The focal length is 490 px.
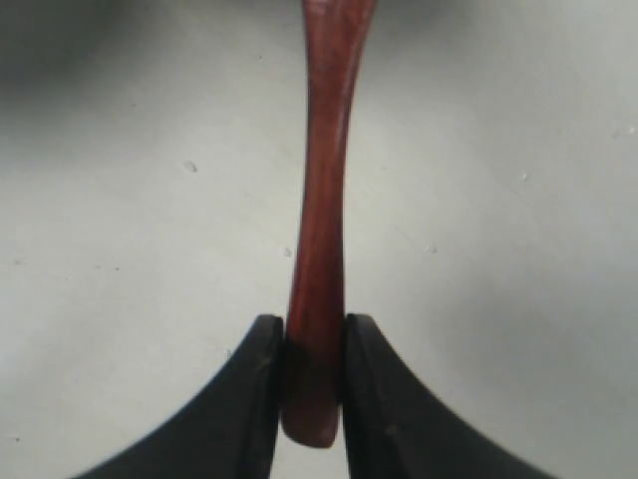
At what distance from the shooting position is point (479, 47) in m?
0.187

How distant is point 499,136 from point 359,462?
15.7cm

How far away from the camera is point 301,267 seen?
104mm

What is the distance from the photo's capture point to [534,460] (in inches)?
12.83

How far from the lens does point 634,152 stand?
22.1cm

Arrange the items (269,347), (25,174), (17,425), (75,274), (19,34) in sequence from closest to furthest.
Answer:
(269,347) → (19,34) → (25,174) → (75,274) → (17,425)

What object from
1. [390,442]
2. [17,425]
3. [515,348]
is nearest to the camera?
[390,442]

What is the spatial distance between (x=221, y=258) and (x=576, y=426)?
25.5 cm

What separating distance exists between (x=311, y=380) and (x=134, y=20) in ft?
0.429

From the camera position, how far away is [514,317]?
26.0 cm

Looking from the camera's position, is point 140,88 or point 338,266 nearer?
point 338,266

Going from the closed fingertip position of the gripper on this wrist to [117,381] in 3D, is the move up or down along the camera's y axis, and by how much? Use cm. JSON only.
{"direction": "down", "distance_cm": 4.6}

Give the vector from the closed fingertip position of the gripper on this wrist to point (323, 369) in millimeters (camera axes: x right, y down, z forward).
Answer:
(2, 1, -14)

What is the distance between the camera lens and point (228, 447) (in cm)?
6.5

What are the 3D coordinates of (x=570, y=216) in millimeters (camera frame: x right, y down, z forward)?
(119, -1, 233)

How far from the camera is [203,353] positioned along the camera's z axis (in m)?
0.239

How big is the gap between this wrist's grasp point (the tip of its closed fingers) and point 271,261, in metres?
0.102

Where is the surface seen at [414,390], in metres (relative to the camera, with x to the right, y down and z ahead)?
(0.016, 0.029, 0.084)

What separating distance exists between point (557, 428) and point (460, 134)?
0.220 meters

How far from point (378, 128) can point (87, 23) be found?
0.358 feet

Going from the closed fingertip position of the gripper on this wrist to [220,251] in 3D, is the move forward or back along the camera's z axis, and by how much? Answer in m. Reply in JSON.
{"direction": "forward", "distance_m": 0.093}

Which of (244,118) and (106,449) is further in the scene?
(106,449)

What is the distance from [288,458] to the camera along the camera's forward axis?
0.940 feet

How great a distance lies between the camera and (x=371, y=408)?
0.258ft

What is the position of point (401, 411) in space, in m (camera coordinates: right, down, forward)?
(0.013, 0.030, 0.076)

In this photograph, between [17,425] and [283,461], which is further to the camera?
[283,461]

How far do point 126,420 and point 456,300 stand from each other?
0.177m
